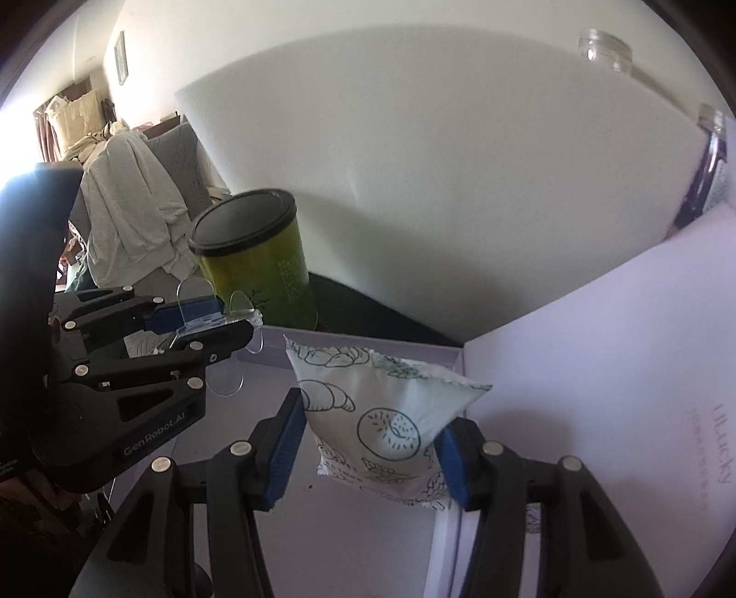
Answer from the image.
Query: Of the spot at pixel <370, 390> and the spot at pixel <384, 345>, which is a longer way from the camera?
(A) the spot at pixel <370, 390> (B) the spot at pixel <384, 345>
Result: (B)
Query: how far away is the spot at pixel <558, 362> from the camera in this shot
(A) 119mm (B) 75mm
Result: (A)
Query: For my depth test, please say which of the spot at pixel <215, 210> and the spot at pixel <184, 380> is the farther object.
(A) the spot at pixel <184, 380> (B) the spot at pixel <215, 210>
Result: (B)
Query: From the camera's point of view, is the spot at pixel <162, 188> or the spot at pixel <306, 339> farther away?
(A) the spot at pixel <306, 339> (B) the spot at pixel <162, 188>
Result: (B)
